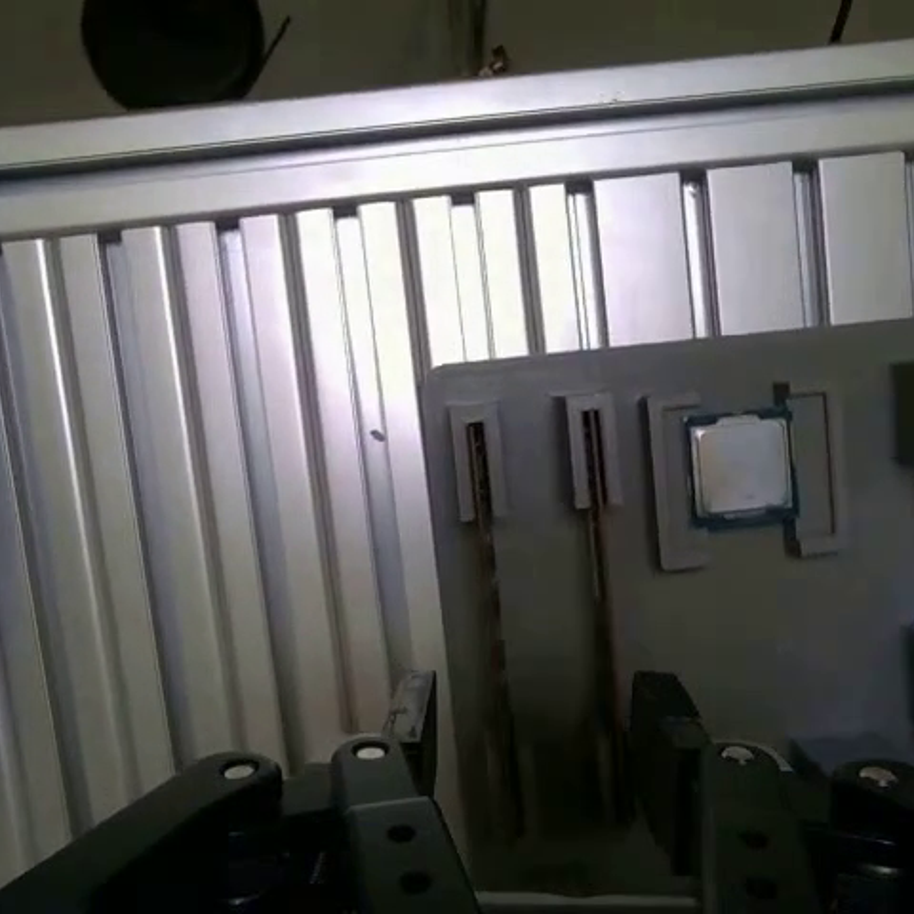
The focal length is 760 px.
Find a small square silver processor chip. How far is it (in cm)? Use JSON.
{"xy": [741, 452], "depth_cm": 24.4}
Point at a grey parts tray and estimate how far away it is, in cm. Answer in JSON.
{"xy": [583, 576], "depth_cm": 25.7}
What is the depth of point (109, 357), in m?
0.254
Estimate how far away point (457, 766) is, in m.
0.264
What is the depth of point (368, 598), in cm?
26.3
